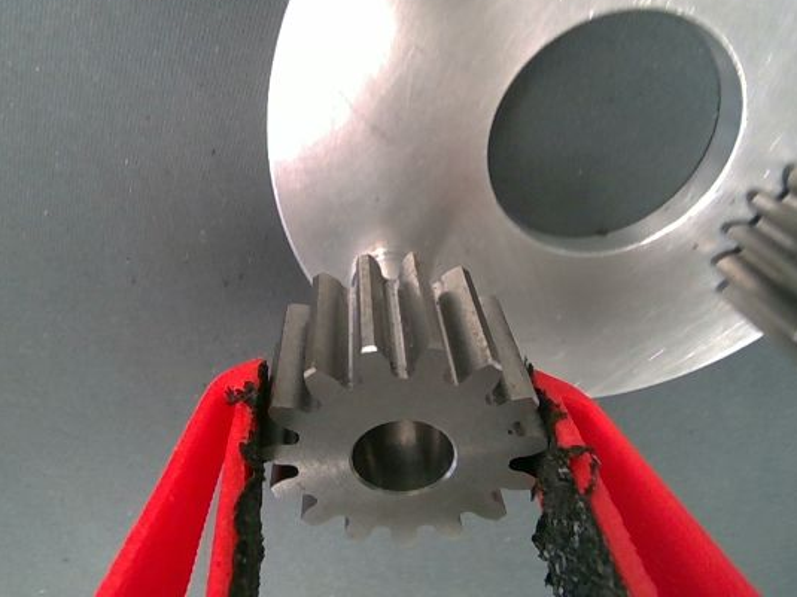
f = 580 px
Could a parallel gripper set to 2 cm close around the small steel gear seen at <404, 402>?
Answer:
No.
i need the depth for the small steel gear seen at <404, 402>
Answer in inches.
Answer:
Around 3.1 in.
